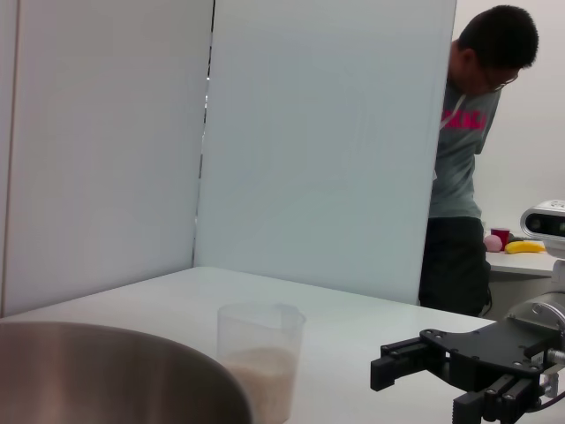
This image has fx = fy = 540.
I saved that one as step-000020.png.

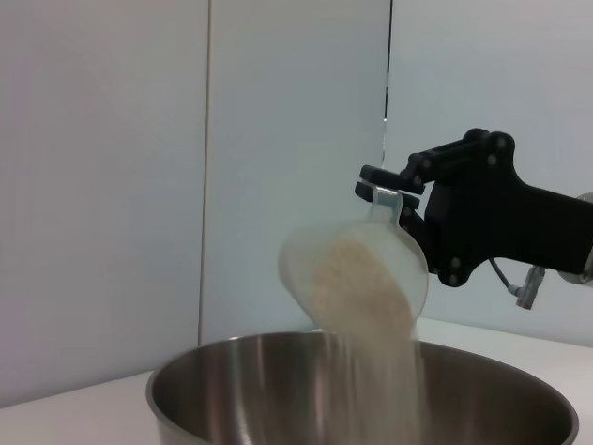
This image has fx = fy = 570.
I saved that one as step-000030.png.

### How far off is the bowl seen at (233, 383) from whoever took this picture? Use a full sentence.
The camera is separated from the bowl seen at (233, 383) by 37.1 centimetres.

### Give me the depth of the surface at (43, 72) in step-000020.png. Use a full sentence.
By my estimate, the surface at (43, 72) in step-000020.png is 60.4 centimetres from the camera.

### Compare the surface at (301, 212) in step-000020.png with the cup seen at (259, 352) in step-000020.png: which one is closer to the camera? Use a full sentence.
Comparing the surface at (301, 212) in step-000020.png and the cup seen at (259, 352) in step-000020.png, the smaller distance from the camera belongs to the cup seen at (259, 352) in step-000020.png.

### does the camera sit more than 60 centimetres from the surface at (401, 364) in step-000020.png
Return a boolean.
false

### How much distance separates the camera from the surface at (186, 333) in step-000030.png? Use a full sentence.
The distance from the camera to the surface at (186, 333) in step-000030.png is 64.0 centimetres.

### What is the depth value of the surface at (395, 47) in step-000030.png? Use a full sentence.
Seen from the camera, the surface at (395, 47) in step-000030.png lies at a depth of 94.3 centimetres.

